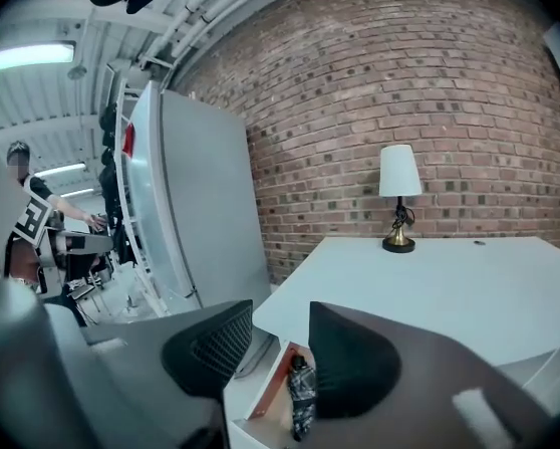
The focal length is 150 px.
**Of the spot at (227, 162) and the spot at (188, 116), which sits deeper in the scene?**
The spot at (227, 162).

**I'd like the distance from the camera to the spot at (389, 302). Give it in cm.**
Roughly 27 centimetres.

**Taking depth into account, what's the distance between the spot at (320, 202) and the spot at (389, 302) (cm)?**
Roughly 56 centimetres.

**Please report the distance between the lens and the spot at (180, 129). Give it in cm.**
Roughly 47 centimetres.

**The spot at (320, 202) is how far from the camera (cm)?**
Roughly 75 centimetres.

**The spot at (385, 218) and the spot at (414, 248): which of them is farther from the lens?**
The spot at (385, 218).

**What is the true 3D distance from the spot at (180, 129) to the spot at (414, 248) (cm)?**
Roughly 100 centimetres.

